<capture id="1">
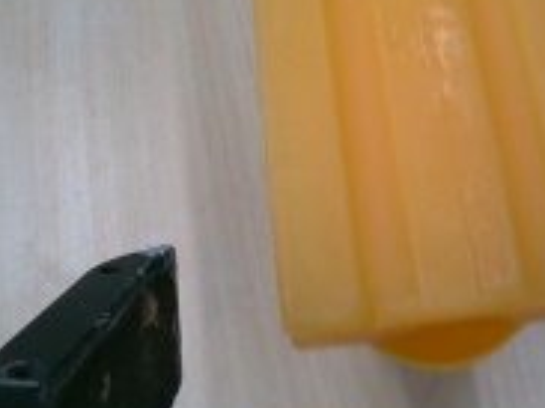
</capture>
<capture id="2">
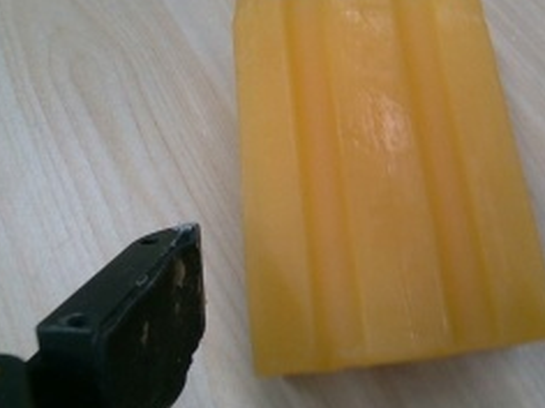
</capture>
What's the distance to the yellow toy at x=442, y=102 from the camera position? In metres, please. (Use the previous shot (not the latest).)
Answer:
0.128
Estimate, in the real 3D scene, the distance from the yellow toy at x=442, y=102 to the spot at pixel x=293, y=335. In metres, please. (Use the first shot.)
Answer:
0.055
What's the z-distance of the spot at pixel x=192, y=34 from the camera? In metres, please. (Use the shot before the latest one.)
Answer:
0.244
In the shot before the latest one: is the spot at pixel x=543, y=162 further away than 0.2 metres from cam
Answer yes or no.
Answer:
No
